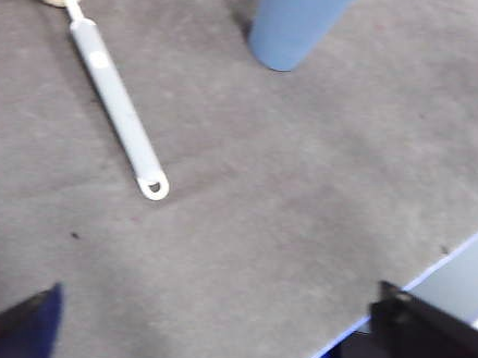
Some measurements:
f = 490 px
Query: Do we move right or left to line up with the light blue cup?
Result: right
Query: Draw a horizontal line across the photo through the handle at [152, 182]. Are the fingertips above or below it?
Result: below
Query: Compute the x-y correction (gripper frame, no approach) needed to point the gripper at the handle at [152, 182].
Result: left by 5.0 centimetres / down by 4.4 centimetres
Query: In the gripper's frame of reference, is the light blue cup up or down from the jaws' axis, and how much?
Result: up by 6.8 centimetres
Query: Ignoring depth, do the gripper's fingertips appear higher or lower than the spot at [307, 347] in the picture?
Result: higher
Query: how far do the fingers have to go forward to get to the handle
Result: 23.1 centimetres
